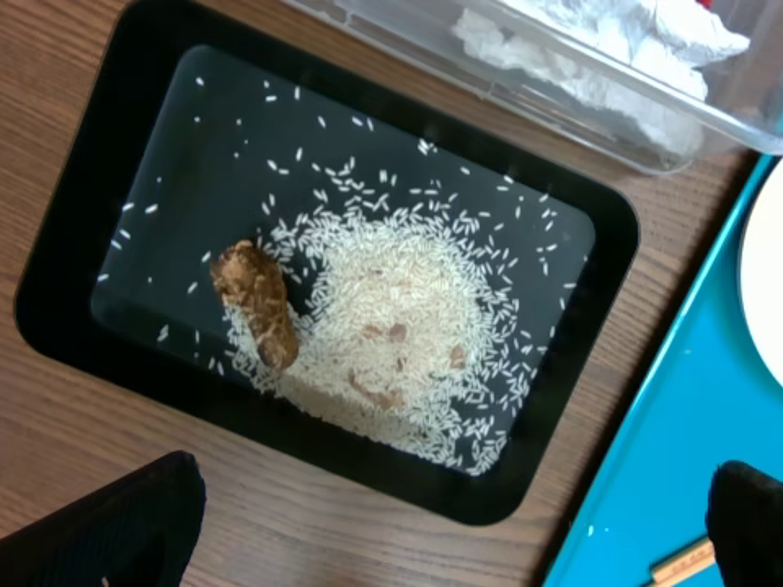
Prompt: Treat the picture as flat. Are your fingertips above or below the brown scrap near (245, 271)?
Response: In the picture, the fingertips are below the brown scrap near (245, 271).

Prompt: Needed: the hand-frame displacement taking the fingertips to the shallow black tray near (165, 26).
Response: Go 14.5 cm left, 7.7 cm up and 22.1 cm forward.

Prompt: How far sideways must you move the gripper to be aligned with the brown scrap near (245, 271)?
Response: Just about 10.8 cm left.

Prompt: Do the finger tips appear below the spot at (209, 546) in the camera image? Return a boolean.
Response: False.

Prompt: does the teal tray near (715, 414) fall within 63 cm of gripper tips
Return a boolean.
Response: true

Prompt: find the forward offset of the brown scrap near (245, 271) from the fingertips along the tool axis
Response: Around 17.6 cm forward.

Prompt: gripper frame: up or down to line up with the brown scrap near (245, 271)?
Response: To aim directly at the brown scrap near (245, 271), the end effector must shift, in its own frame, down.

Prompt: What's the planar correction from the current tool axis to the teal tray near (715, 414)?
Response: To center the teal tray near (715, 414) on the tool axis, the gripper moves 15.1 cm right and 12.7 cm down.

